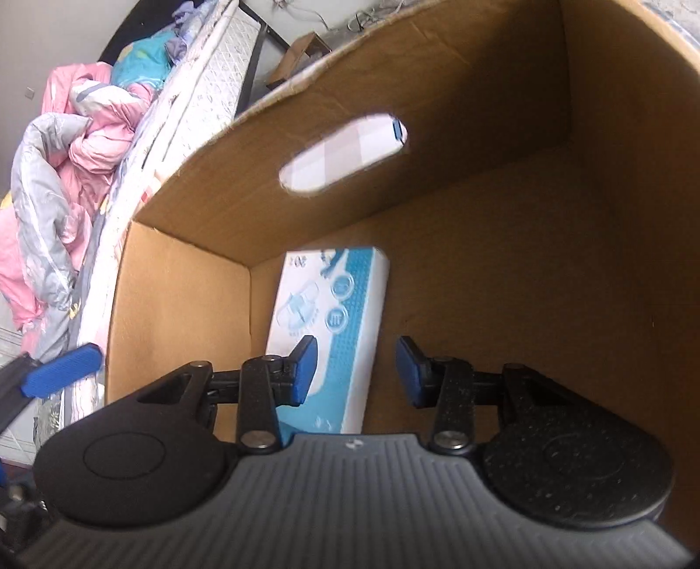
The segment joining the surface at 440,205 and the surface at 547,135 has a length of 77 mm.
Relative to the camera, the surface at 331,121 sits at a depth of 138 mm.
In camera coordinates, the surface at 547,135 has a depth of 145 mm.
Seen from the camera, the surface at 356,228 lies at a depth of 216 mm.
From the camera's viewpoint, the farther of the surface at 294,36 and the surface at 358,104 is the surface at 294,36.
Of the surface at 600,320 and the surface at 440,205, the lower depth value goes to the surface at 600,320.
